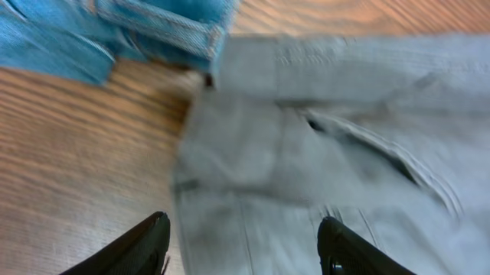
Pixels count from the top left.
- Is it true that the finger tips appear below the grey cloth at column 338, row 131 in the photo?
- Yep
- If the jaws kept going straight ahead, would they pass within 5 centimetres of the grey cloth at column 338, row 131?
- Nope
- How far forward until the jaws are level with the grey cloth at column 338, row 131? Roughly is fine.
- 0.10 metres
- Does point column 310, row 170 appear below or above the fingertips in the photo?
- Above
